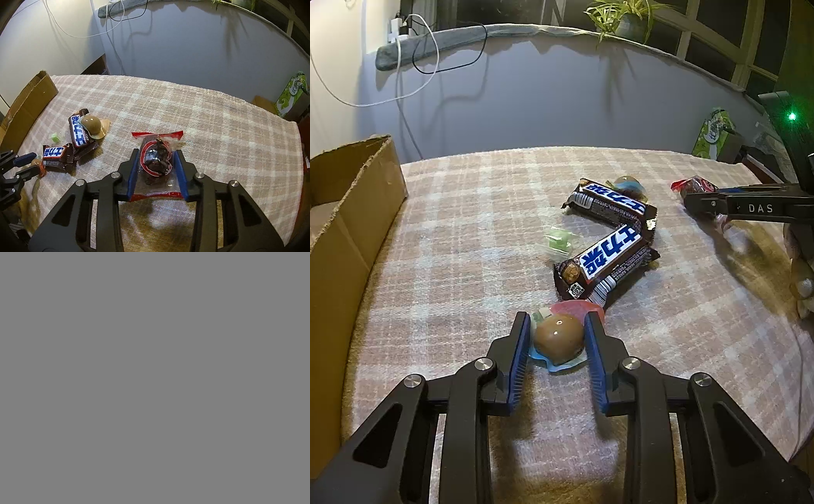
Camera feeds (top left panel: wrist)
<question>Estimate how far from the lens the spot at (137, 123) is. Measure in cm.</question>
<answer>The spot at (137, 123) sits about 15.6 centimetres away.</answer>
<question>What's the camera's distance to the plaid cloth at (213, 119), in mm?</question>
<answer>It's 150 millimetres away.</answer>
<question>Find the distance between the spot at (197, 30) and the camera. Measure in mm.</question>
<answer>Its depth is about 383 millimetres.</answer>
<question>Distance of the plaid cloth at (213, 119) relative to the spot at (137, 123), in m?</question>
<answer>approx 0.102 metres</answer>
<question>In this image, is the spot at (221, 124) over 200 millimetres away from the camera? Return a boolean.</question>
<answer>False</answer>
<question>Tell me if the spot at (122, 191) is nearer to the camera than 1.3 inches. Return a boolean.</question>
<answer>False</answer>
